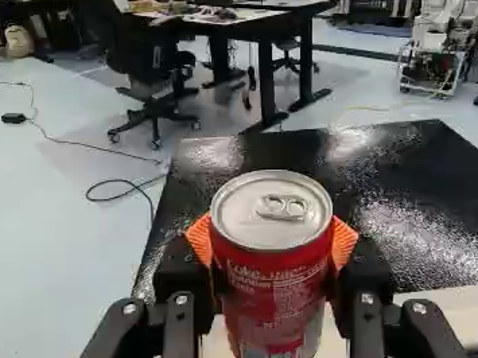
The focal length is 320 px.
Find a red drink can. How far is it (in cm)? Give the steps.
Pixel: (274, 298)
Edges: (224, 272), (326, 272)
Size in the image = 326 - 224 = 102 px
True size: about 4.5 cm
Distance = focal length * true size / size in the image = 320 * 4.5 / 102 = 14.1 cm
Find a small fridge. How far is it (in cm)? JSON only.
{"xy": [410, 203], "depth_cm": 39.0}
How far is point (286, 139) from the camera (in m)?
0.540
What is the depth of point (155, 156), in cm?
205.0
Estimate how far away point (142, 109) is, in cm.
253.9
